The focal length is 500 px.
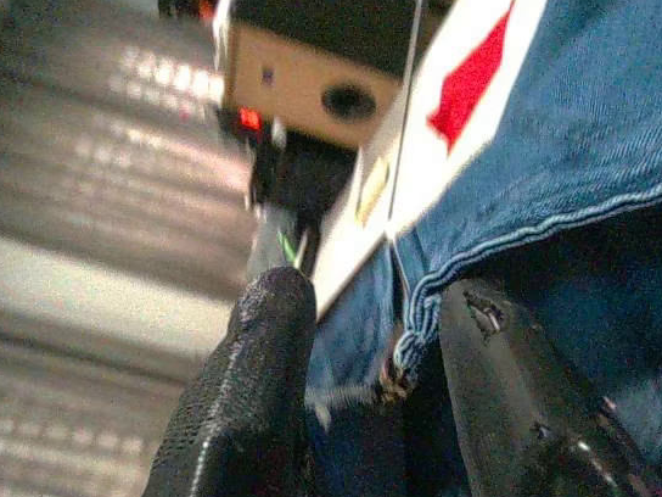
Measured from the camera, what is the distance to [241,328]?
0.07 meters

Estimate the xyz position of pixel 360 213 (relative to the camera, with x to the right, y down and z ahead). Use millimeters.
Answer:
(54, -62, 907)

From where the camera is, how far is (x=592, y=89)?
0.412ft

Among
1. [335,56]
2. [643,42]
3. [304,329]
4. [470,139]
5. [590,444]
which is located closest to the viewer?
[590,444]

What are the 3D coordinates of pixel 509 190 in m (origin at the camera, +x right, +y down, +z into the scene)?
(0.043, -0.014, 0.117)

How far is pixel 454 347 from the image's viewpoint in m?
0.09

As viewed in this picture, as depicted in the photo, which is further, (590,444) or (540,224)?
(540,224)

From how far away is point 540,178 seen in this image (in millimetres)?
110

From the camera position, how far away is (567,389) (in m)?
0.06

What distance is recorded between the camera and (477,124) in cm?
50.2

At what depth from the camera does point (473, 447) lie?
75 mm

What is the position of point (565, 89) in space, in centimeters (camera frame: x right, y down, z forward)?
(6.8, -4.6, 14.1)

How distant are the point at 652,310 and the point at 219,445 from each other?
0.308 feet

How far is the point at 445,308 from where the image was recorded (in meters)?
0.09

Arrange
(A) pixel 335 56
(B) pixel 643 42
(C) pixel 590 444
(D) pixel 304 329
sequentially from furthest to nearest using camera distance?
(A) pixel 335 56 → (B) pixel 643 42 → (D) pixel 304 329 → (C) pixel 590 444

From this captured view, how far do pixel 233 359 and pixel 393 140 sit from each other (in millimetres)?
833

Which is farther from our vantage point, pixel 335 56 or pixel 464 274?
pixel 335 56

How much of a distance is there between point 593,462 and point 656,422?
56mm

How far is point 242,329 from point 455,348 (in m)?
0.04

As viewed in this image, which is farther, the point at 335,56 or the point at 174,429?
the point at 335,56

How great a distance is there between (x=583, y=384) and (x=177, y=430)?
54mm

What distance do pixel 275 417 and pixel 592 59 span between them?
13.2 cm

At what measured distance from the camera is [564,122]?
0.408 feet
